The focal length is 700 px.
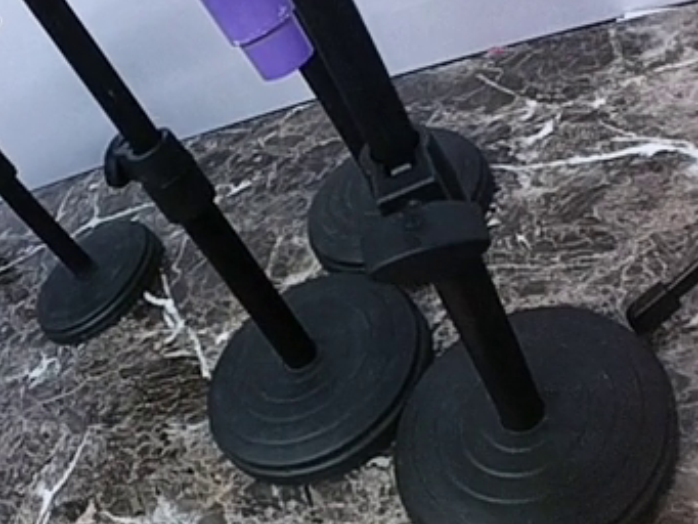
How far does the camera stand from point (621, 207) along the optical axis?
32.3 cm

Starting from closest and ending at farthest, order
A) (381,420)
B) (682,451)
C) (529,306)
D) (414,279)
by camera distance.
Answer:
(414,279) < (682,451) < (381,420) < (529,306)

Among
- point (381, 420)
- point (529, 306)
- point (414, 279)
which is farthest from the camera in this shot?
point (529, 306)

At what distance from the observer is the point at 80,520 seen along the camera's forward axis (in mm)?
337

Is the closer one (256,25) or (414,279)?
(414,279)

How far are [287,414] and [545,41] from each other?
0.30 meters

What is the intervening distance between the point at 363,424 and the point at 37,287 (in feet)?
1.21

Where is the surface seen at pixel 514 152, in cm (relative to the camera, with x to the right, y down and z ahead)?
(9.4, -6.1, 38.5)

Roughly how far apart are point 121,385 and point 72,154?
0.37 meters

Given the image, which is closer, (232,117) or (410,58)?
(410,58)

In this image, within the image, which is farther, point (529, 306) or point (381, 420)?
point (529, 306)

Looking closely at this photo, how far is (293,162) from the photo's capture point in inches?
19.04

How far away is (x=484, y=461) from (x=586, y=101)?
0.23 metres

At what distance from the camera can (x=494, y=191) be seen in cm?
36.9

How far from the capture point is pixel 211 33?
0.54 meters

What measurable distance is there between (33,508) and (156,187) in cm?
23.1

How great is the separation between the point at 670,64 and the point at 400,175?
0.29 metres

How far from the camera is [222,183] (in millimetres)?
511

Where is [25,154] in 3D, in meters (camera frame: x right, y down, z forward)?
(-0.351, -0.119, 0.703)

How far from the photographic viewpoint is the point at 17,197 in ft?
1.41

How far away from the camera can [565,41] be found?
1.420ft

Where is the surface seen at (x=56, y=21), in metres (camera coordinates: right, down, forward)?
(-0.096, -0.081, 0.209)

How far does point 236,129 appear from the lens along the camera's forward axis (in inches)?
22.00
